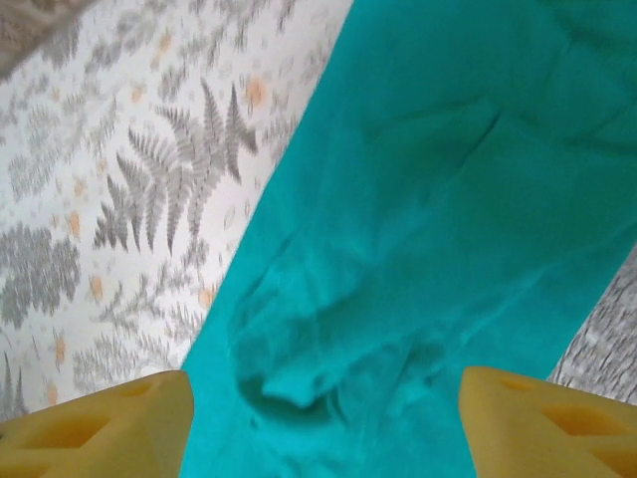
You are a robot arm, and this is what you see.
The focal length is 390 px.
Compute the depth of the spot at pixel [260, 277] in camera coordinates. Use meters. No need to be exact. 0.20 meters
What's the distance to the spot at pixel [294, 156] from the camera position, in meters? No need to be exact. 0.21 meters
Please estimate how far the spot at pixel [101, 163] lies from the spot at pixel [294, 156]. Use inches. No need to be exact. 7 inches
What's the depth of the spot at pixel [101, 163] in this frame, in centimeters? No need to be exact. 29 centimeters
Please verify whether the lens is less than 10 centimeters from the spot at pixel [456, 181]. no
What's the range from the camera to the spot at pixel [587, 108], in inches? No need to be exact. 6 inches
